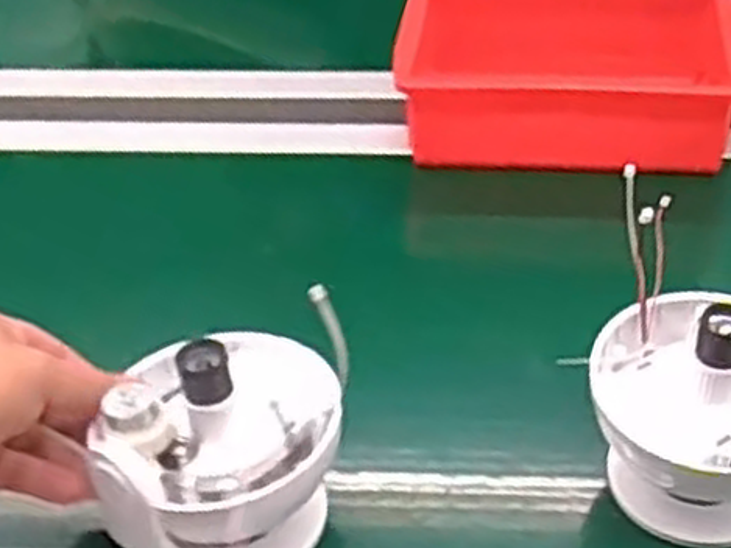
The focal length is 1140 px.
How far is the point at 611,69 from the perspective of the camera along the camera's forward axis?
0.892 m

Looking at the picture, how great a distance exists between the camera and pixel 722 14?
819 mm

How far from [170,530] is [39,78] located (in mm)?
620

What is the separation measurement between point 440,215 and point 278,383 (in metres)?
0.306

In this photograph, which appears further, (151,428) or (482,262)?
(482,262)

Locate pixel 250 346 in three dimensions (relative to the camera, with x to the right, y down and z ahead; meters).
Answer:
(-0.059, 0.037, 0.593)

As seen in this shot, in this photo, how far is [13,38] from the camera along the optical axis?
1280mm

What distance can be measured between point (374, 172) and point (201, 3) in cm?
50.1

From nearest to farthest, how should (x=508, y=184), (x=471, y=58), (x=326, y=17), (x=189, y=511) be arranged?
(x=189, y=511), (x=508, y=184), (x=471, y=58), (x=326, y=17)

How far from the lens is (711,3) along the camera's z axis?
0.849 m

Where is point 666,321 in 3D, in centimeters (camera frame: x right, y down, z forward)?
(15.5, 2.4, 57.9)

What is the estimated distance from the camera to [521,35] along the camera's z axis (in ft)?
2.936

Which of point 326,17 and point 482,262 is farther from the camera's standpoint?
point 326,17

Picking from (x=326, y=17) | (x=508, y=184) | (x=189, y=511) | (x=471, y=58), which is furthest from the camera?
(x=326, y=17)

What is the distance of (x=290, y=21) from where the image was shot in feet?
4.131

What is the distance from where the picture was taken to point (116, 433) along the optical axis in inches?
20.49

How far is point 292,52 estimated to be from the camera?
1.271 meters

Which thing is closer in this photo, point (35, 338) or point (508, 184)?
point (35, 338)

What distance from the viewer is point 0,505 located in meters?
0.602

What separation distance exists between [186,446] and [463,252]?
35.6 cm

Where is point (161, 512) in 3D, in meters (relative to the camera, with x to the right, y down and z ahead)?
(-0.090, 0.106, 0.508)

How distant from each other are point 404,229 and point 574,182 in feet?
0.432

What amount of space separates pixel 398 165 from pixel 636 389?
0.346m
